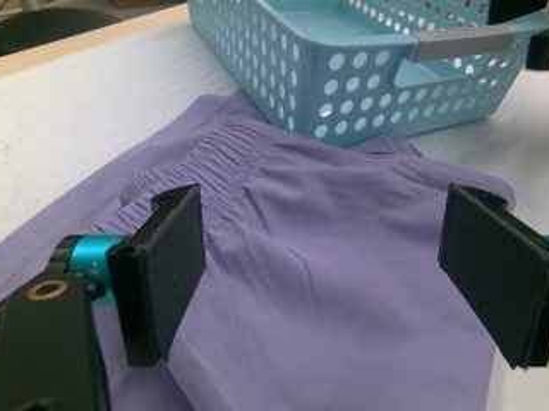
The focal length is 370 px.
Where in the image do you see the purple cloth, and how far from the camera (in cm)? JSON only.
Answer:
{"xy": [330, 283], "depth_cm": 18.4}

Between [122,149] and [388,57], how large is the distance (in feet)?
0.588

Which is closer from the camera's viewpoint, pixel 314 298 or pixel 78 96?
pixel 314 298

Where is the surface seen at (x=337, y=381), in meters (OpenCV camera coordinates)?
(0.026, 0.073, 0.153)

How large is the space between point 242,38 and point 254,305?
0.672 feet

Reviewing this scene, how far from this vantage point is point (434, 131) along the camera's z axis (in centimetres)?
29.6

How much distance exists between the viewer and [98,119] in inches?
10.80

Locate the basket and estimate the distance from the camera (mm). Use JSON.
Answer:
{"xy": [304, 69], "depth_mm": 208}

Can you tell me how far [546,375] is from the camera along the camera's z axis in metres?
0.160

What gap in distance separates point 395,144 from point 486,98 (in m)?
0.100

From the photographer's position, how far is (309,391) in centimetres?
15.0

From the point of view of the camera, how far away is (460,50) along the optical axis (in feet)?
0.734

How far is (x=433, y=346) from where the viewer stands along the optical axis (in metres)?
0.166

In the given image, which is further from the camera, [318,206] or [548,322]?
[318,206]

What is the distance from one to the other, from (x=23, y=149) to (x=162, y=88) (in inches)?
4.48

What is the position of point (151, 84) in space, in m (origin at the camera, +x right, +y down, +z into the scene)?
(-0.102, -0.101, 0.315)

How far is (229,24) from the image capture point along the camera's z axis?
0.302 m

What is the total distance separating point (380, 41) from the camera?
0.683 feet

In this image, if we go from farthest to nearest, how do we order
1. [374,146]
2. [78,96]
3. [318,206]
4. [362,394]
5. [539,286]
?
[78,96] > [374,146] > [318,206] > [362,394] > [539,286]
